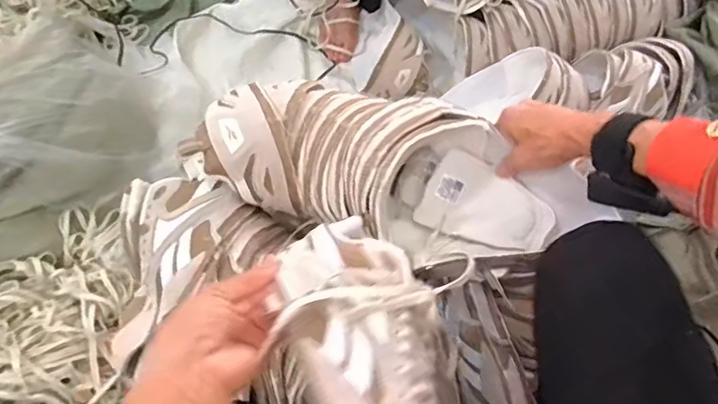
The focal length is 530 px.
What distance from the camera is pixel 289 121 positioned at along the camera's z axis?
0.575m

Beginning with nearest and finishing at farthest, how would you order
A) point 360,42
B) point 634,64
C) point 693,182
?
point 693,182 < point 634,64 < point 360,42

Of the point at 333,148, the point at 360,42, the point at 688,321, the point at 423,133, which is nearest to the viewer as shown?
the point at 688,321

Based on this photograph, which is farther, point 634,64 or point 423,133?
point 634,64

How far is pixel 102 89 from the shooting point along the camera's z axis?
3.262 feet

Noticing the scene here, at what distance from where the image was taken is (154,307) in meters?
0.577

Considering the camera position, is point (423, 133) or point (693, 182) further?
point (423, 133)

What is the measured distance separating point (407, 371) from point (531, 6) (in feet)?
2.539

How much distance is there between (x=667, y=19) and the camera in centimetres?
93.6

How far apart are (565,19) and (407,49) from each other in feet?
0.968

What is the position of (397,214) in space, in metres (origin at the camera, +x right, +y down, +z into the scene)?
(0.043, 0.013, 0.566)

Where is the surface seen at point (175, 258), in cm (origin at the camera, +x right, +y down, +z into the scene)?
(-18.1, 5.6, 56.9)

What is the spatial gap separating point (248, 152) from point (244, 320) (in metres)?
0.210

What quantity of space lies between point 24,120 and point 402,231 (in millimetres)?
723

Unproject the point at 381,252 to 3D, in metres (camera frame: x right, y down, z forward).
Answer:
(0.018, 0.038, 0.405)

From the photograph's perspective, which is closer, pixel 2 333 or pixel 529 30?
pixel 2 333

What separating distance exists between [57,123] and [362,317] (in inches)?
31.46

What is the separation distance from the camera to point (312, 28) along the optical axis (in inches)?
47.61

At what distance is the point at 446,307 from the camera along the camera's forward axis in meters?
0.625

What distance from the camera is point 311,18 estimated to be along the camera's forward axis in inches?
47.74

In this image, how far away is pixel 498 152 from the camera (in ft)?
1.670

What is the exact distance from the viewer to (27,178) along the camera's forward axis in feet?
3.084

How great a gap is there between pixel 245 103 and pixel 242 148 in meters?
0.055
